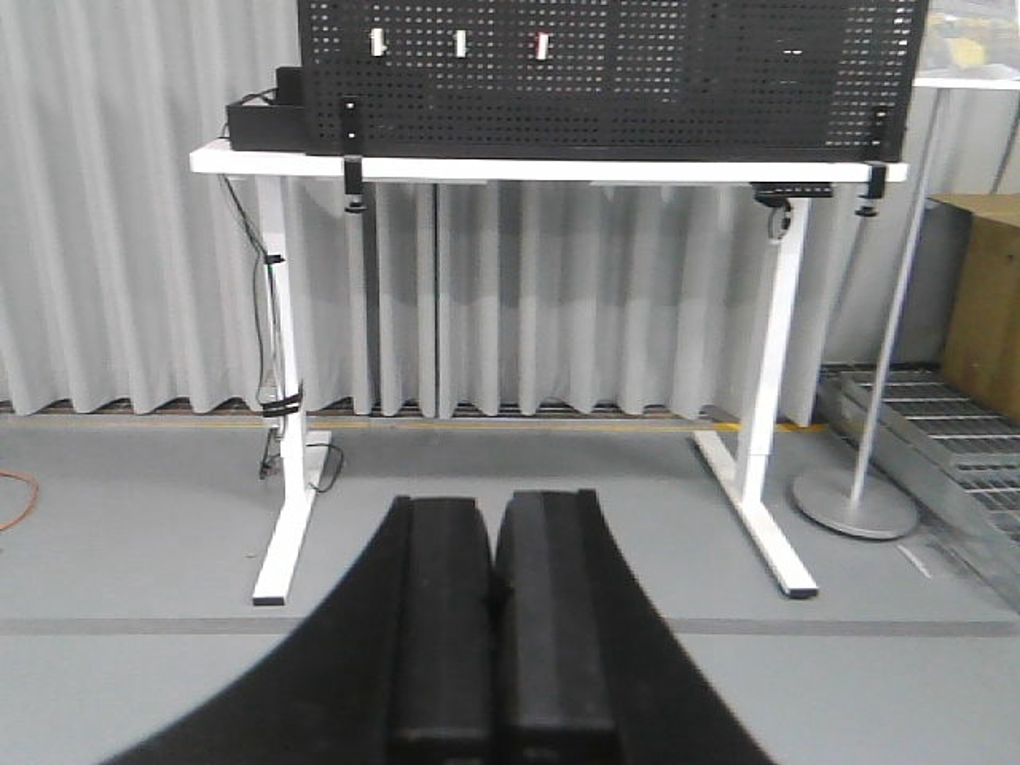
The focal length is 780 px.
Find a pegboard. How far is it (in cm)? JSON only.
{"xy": [724, 80], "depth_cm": 127.3}
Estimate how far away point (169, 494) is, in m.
1.851
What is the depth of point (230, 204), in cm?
200.5
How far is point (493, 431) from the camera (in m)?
2.214
